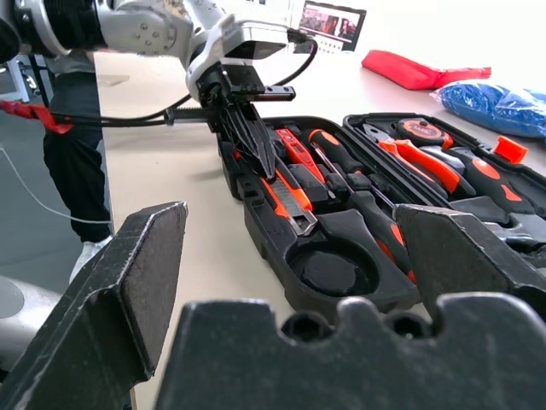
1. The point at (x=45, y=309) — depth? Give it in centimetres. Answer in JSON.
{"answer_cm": 35.8}
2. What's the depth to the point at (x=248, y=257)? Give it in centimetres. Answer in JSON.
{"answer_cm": 23.2}
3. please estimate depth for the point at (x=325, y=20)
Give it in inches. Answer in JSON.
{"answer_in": 39.9}
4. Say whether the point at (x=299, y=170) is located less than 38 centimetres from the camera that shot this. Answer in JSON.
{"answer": true}
